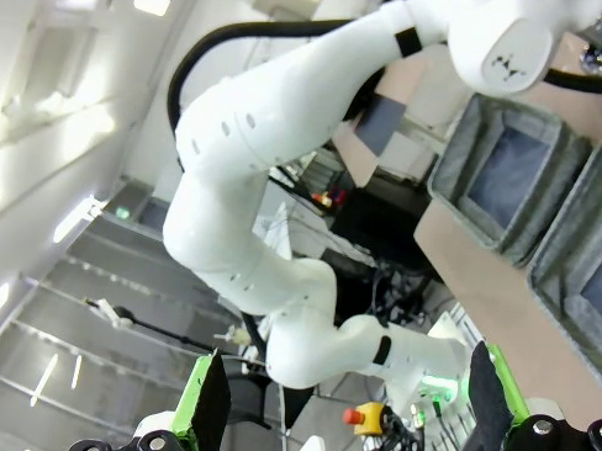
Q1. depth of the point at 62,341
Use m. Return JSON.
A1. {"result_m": 3.211}

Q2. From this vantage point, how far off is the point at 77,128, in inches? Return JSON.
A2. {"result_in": 133.3}

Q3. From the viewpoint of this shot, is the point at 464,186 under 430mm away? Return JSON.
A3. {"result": false}

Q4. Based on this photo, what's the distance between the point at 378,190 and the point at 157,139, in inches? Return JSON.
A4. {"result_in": 173.7}

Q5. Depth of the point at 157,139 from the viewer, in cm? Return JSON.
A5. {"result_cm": 561.9}

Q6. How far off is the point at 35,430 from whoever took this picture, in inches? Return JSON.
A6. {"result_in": 98.0}

